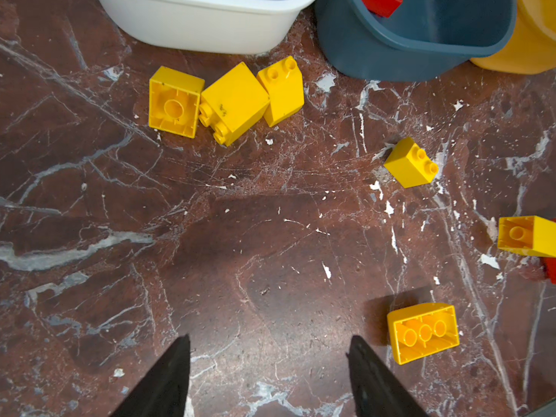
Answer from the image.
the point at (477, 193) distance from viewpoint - 11.0 inches
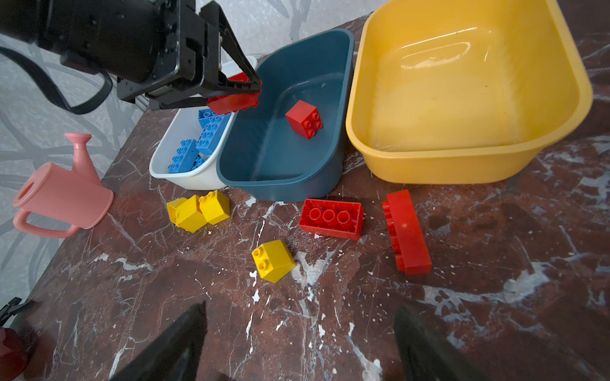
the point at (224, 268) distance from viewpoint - 11.1 inches
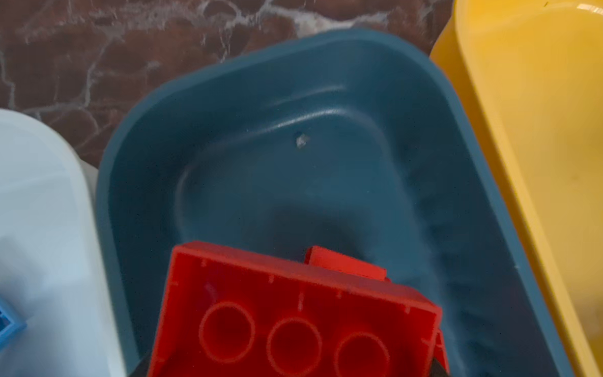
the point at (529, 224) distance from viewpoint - 5.9 inches
